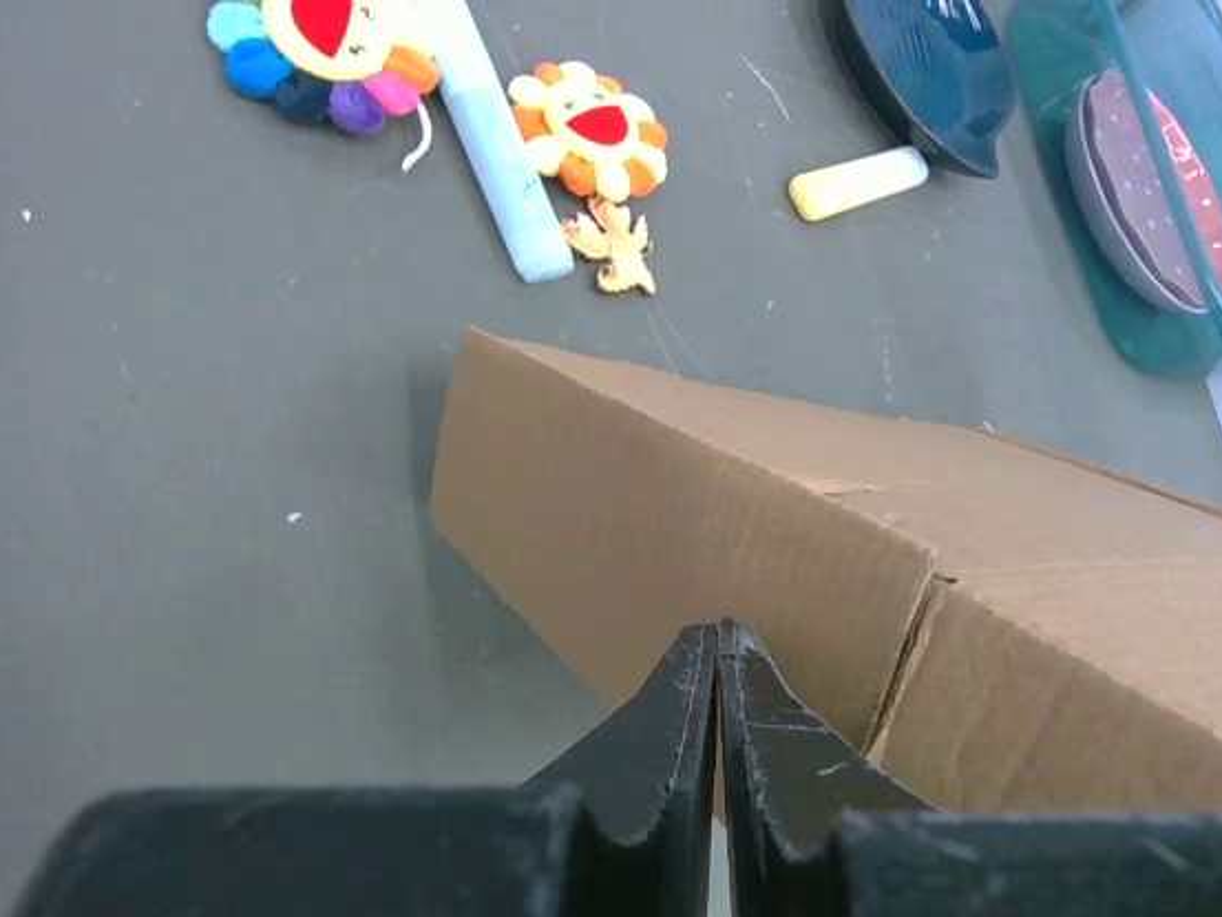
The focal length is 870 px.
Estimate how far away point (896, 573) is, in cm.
13.0
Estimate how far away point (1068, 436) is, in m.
0.541
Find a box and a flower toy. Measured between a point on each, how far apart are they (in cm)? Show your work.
Box: at (1037, 630), depth: about 11.5 cm
Flower toy: at (350, 65), depth: about 28.6 cm
Offset across the image: about 23.6 cm
Depth offset = 28.6 - 11.5 = 17.1 cm
Distance = sqrt(offset across the image^2 + depth offset^2) = sqrt(23.6^2 + 17.1^2) = 29.1 cm
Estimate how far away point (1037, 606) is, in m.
0.125
